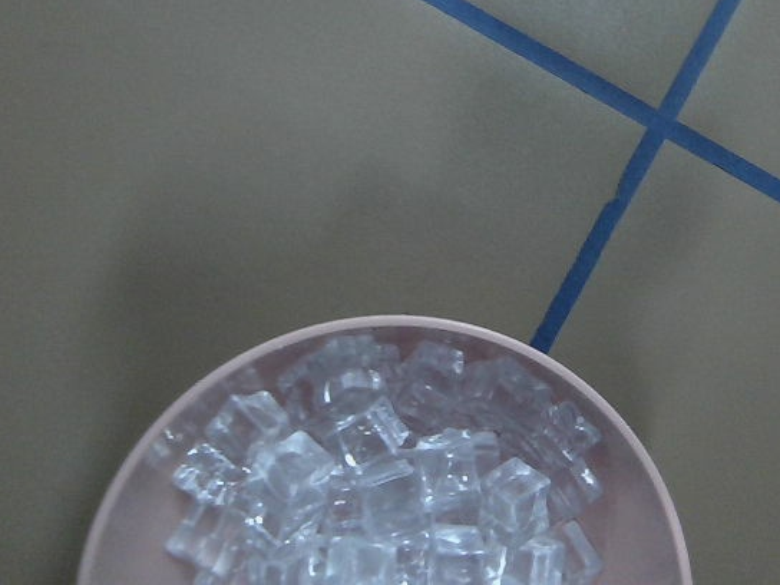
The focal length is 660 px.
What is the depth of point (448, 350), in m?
0.266
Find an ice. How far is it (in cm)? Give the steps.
Position in the image: (515, 514)
Endpoints: (515, 458), (515, 545)
Span in the image = 545 - 458 = 87 px
Actual span ≈ 3.2 cm
Distance = focal length × actual span / span in the image = 660 × 3.2 / 87 = 24.3 cm
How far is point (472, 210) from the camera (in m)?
0.317
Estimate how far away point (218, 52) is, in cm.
31.1
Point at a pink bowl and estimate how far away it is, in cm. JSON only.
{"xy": [633, 528], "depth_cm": 24.9}
